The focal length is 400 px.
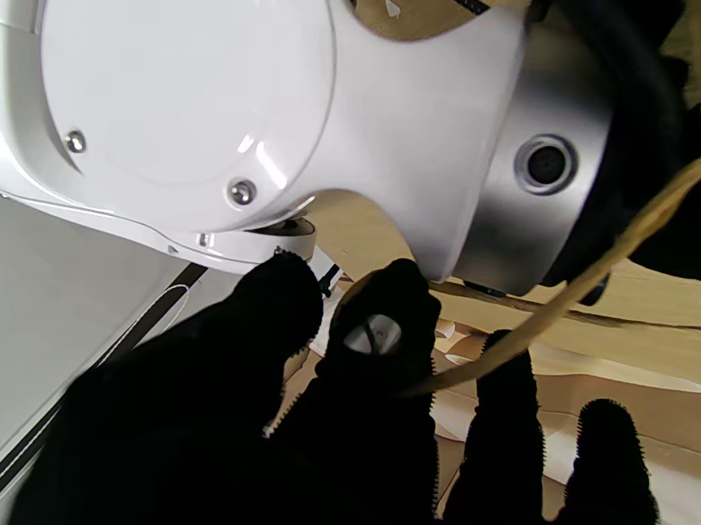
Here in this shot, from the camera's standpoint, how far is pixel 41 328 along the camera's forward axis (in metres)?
0.798

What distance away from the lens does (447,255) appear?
0.102 metres

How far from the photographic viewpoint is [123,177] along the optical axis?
0.316 ft

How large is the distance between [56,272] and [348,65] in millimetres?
912

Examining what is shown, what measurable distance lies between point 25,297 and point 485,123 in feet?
3.119

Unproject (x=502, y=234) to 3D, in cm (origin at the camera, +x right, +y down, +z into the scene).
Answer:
(3.6, -0.7, 9.5)

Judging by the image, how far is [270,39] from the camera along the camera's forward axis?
81mm

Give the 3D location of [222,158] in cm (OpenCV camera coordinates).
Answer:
(-2.9, -2.4, 9.1)

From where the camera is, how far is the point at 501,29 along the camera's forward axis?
0.084 metres

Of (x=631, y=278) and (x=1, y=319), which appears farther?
(x=1, y=319)

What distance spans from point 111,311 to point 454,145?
3.210ft

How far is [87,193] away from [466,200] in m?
0.098

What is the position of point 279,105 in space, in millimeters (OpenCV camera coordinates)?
(-15, -33, 85)

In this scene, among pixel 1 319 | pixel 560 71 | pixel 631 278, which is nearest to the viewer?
pixel 560 71

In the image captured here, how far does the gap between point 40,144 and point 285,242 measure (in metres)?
0.070

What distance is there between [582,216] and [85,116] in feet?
0.390

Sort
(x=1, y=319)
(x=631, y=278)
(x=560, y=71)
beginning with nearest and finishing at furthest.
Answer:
(x=560, y=71)
(x=631, y=278)
(x=1, y=319)

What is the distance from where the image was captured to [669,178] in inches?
3.57

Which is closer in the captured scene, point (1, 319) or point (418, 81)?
point (418, 81)

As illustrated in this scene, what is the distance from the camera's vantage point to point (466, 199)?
9.2 cm

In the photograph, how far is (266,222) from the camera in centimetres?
10.6

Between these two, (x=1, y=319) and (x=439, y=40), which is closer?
(x=439, y=40)

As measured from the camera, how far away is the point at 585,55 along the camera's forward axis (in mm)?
82
